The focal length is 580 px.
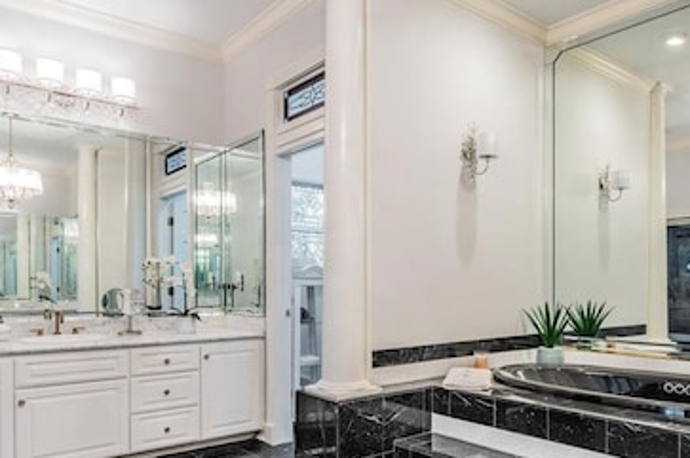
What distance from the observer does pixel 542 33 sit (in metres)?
4.34

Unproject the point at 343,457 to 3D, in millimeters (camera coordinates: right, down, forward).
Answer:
(-10, 1130, 2739)

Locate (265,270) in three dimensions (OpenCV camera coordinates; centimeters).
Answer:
(-56, 31, 409)

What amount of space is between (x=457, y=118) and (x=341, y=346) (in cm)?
165

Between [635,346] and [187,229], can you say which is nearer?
[635,346]

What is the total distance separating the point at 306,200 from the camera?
5986 mm

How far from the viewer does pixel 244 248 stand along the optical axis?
4.32 metres

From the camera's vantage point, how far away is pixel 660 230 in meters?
3.68

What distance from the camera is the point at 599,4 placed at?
400 centimetres

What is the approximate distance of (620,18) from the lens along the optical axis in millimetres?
3950

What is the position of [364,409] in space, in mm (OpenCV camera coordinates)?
(97, 923, 2846)

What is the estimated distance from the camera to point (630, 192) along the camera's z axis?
3.94 m

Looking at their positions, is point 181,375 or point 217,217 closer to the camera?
point 181,375

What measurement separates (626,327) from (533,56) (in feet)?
6.66

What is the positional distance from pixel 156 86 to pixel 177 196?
794 millimetres

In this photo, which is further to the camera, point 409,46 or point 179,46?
point 179,46

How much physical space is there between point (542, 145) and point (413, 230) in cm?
146

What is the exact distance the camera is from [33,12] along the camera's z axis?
393 centimetres

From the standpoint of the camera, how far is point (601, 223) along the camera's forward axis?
4.08 meters

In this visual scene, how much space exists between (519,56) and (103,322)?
3426 millimetres

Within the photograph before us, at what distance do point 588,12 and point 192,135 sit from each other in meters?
2.95
